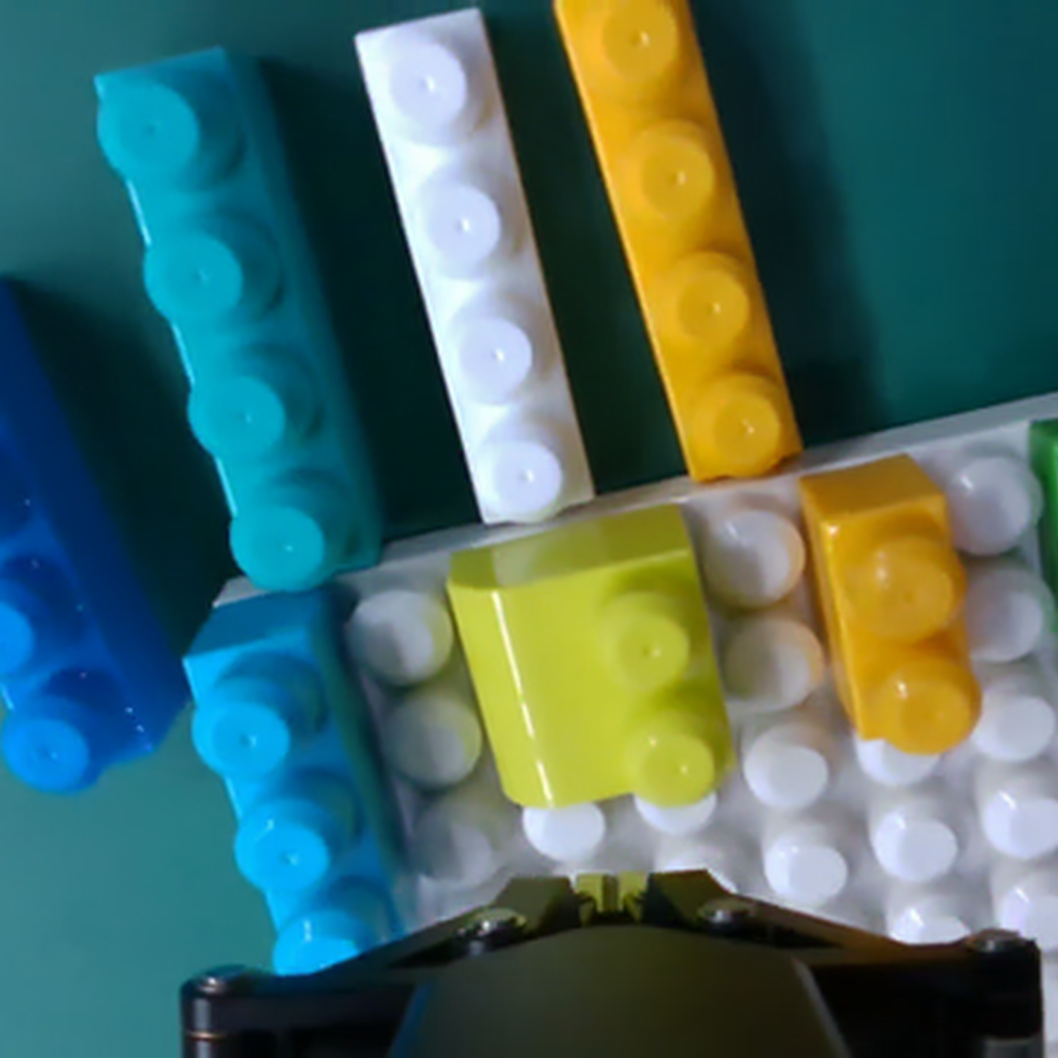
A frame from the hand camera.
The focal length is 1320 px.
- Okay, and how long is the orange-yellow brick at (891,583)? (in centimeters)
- 7.4 cm.
